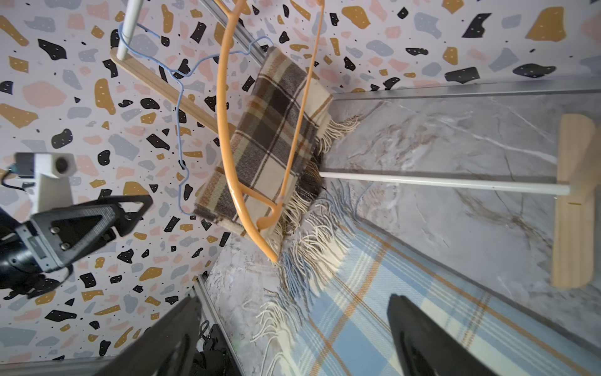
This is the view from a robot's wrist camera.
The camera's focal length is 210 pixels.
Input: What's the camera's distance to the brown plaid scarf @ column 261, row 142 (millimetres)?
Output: Around 447 millimeters.
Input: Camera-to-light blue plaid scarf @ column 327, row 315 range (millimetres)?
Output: Around 397 millimeters.
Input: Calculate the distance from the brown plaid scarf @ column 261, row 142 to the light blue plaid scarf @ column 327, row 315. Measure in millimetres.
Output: Around 346 millimeters.
